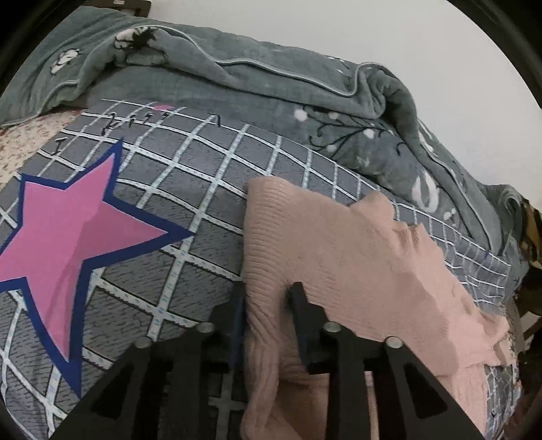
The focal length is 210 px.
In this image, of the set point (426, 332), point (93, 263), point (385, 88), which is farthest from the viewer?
point (385, 88)

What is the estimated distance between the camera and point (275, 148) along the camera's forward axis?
0.716 feet

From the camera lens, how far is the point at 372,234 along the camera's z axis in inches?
7.52

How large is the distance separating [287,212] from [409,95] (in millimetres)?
329

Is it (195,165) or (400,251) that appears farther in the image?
(400,251)

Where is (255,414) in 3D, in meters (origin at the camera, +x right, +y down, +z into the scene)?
(-0.005, 0.077, 0.065)

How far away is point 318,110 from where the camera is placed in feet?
0.86

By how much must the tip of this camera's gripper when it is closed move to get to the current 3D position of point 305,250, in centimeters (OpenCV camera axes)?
(2.6, -2.5, 0.6)

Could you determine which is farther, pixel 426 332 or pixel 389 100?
pixel 389 100

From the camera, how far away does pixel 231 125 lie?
0.21m

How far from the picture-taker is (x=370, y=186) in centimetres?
27.6

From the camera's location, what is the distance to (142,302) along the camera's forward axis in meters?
0.09

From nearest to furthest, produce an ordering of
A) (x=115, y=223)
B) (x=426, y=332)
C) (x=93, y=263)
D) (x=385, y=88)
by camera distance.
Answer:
(x=93, y=263) → (x=115, y=223) → (x=426, y=332) → (x=385, y=88)

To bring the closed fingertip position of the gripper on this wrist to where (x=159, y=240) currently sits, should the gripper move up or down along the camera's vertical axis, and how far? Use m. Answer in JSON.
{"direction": "up", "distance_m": 0.032}

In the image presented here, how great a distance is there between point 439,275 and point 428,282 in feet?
0.17

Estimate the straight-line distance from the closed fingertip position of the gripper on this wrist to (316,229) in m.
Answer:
0.06

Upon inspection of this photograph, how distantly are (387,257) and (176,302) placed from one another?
0.18 metres

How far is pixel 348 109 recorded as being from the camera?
0.26 metres

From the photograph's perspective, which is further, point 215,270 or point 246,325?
point 215,270

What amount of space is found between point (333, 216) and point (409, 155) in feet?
0.79

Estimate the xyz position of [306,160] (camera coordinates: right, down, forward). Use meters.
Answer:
(0.047, -0.089, 0.234)

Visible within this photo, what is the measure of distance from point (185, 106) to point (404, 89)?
345 millimetres

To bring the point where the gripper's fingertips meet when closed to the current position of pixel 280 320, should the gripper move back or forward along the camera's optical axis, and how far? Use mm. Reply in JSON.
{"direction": "back", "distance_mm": 30}

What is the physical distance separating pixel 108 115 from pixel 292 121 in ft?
0.79

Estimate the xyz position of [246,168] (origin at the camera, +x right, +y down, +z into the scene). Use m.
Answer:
(-0.020, -0.063, 0.188)

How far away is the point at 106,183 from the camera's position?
12.2cm

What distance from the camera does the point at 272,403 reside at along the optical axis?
70 mm
